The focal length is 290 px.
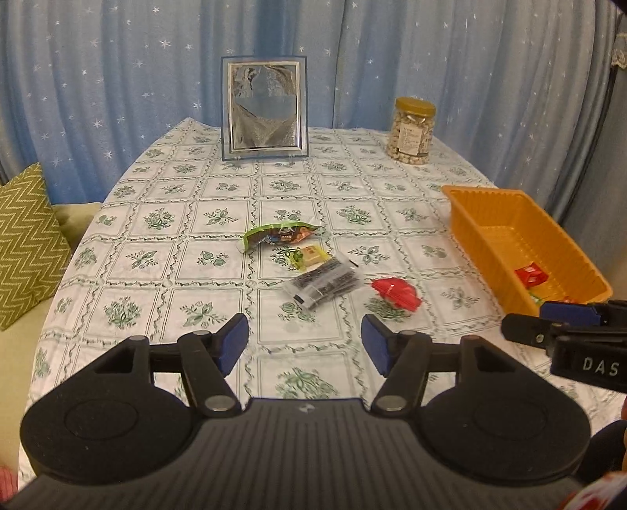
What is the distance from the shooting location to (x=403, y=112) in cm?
56.8

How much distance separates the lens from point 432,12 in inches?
22.82

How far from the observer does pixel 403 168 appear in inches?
23.42

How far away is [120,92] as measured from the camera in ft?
2.151

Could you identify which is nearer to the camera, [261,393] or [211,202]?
[261,393]

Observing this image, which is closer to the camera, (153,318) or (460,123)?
(153,318)

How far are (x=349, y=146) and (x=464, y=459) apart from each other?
27.39 inches

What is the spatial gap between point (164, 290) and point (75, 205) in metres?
0.774

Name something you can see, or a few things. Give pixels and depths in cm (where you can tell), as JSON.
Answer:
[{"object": "dark clear packet", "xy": [325, 283]}, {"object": "green zigzag cushion", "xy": [24, 243]}, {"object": "red packet", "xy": [396, 293], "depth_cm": 28.1}, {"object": "small yellow candy", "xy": [310, 256], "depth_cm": 35.6}, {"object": "green packet", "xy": [276, 234], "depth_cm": 36.7}, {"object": "orange tray", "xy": [486, 232]}]

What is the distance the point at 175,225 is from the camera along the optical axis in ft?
1.324

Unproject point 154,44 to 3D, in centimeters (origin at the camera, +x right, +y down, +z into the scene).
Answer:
(-41.8, -56.4, 58.4)

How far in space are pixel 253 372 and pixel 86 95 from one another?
35.92 inches

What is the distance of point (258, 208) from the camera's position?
442mm

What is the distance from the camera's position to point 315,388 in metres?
0.241

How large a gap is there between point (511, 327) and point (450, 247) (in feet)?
0.833

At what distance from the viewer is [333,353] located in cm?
26.9

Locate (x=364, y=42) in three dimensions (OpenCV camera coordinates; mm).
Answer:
(167, -584, 673)

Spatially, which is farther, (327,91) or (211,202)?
(327,91)
